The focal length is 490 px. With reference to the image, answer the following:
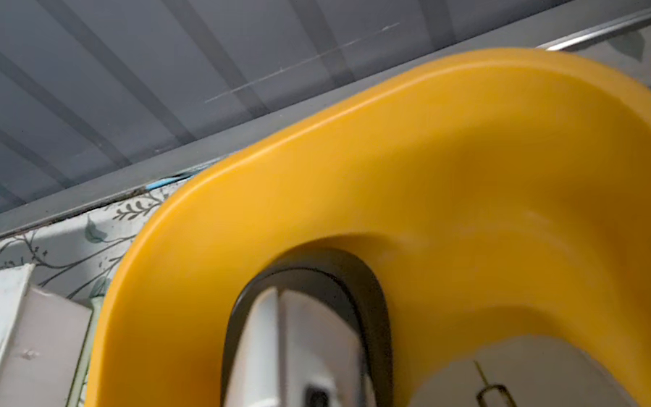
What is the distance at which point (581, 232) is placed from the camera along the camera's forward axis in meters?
0.153

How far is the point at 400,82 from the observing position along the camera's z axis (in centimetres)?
14.2

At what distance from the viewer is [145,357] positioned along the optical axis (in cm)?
15.5

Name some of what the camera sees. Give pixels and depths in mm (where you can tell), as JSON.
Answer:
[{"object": "black mouse", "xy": [366, 279], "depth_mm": 169}, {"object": "white mouse", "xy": [293, 381]}, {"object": "box", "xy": [498, 81], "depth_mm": 136}]

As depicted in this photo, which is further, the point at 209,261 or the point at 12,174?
the point at 12,174

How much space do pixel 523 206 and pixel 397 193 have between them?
40mm

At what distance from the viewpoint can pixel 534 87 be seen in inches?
5.24

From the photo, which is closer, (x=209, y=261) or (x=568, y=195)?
(x=568, y=195)

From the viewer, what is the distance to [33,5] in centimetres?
23.4

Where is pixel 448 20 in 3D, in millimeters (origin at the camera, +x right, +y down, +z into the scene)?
(60, -85, 250)

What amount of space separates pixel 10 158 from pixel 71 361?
6.85 inches

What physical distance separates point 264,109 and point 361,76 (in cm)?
6.2

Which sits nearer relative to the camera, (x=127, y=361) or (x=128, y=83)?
(x=127, y=361)

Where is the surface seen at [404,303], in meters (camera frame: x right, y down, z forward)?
(0.027, 0.033, 0.175)

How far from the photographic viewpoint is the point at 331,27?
0.252m

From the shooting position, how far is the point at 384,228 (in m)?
0.178

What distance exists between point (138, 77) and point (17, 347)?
0.487 feet

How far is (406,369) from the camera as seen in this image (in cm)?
16.4
